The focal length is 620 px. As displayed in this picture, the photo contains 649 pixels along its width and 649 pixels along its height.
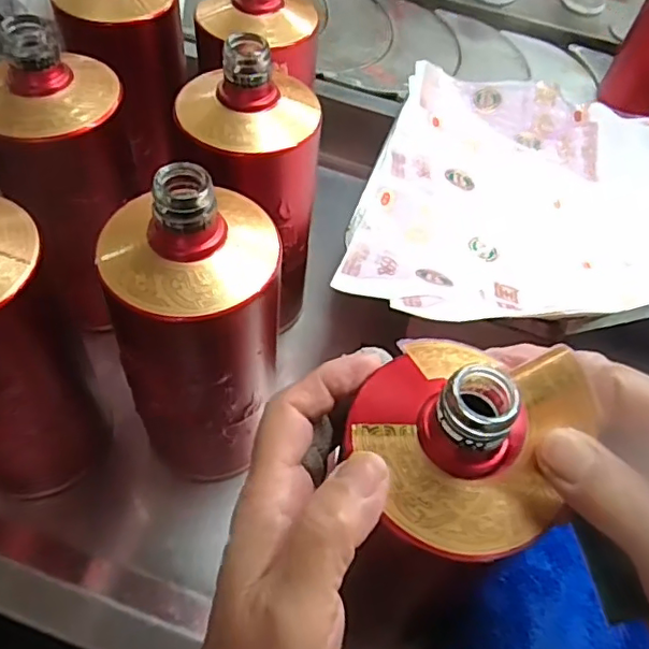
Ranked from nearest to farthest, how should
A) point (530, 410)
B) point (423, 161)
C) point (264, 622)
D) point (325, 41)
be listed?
point (264, 622)
point (530, 410)
point (423, 161)
point (325, 41)

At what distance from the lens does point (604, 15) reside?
71.0 centimetres

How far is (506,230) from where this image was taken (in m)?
0.482

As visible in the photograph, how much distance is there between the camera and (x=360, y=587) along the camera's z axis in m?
0.385

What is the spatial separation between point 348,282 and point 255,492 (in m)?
0.191

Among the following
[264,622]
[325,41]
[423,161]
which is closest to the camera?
[264,622]

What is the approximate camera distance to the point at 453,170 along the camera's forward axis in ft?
1.652

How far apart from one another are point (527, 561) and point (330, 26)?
0.571 metres

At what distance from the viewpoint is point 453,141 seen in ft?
1.704

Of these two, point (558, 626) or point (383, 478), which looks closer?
point (383, 478)

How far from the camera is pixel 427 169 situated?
49.2 centimetres

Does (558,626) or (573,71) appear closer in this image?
(558,626)

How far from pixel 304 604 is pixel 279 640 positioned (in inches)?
0.50

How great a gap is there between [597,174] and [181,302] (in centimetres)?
42.1

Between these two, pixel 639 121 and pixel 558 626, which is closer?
pixel 558 626

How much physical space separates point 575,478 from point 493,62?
0.572 m

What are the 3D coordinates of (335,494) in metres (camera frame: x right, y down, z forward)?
(0.004, 0.057, 0.211)

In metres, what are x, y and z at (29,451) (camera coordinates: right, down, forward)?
(-0.166, 0.071, 0.354)

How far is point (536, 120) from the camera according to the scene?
0.545 m

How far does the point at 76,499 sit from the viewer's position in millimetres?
406

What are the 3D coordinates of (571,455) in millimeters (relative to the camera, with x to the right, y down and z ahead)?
(82, 43, 208)

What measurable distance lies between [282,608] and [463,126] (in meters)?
0.445

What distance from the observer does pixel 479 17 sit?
70.1 cm
